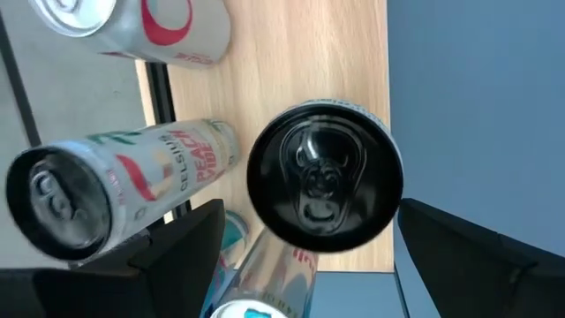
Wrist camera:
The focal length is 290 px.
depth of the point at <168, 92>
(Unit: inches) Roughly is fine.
10
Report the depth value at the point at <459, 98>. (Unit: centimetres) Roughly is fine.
25
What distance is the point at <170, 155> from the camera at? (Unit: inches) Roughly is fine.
6
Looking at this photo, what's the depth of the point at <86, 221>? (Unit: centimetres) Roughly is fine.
11
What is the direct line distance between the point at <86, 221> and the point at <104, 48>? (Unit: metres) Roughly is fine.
0.09
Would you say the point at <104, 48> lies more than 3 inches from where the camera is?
Yes.
